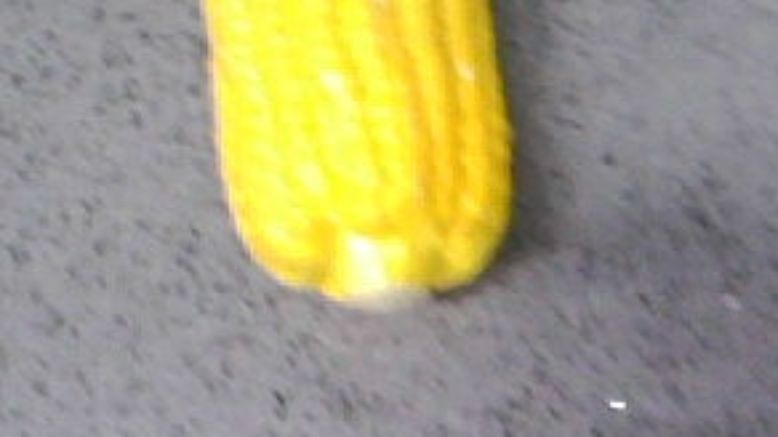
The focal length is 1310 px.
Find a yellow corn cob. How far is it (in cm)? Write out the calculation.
Location: (358, 91)
Opposite edges: (213, 38), (488, 11)
Apparent size = √((488 - 213)² + (38 - 11)²) = 276 px
Real size ≈ 4.8 cm
Distance from the camera = focal length · real size / apparent size = 1310 · 4.8 / 276 = 22.8 cm
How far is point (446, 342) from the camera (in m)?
0.257
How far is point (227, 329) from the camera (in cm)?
25.6
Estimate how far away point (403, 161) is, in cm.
21.5
